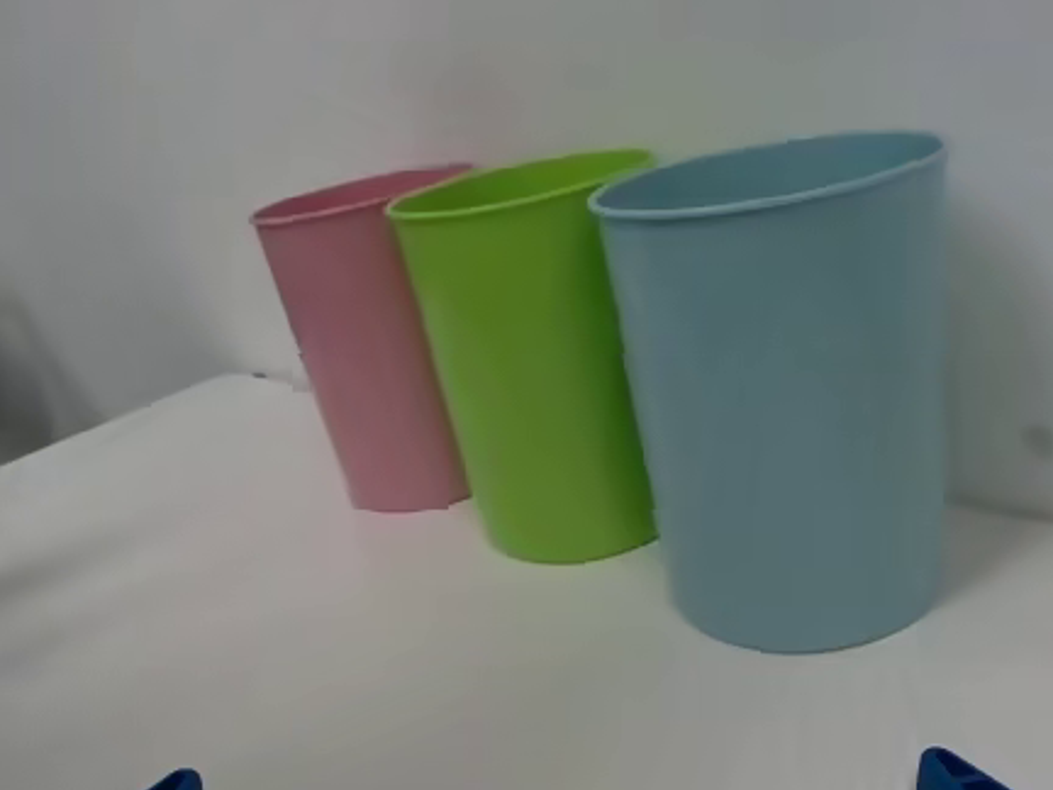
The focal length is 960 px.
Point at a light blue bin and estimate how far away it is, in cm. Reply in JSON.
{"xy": [786, 354], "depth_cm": 40.5}
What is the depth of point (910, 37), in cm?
47.7
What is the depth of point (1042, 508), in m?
0.541
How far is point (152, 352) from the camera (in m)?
1.350
